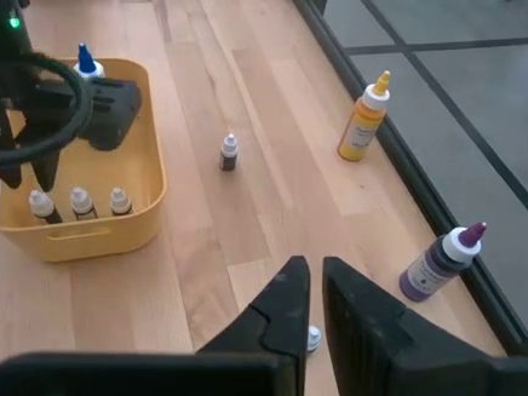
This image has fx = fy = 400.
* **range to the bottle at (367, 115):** 0.44 m
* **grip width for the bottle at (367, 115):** 0.03 m
